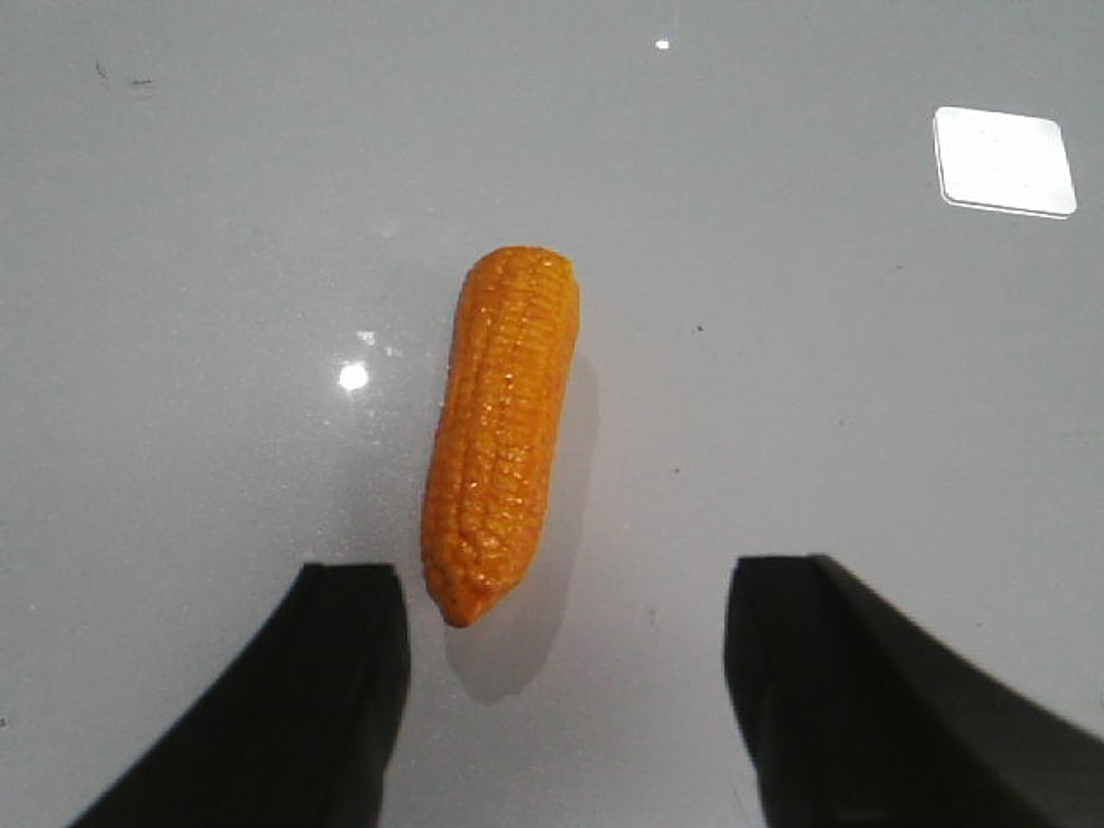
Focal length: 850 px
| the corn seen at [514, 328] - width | 38 mm. |
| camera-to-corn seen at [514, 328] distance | 281 mm. |
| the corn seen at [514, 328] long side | 130 mm. |
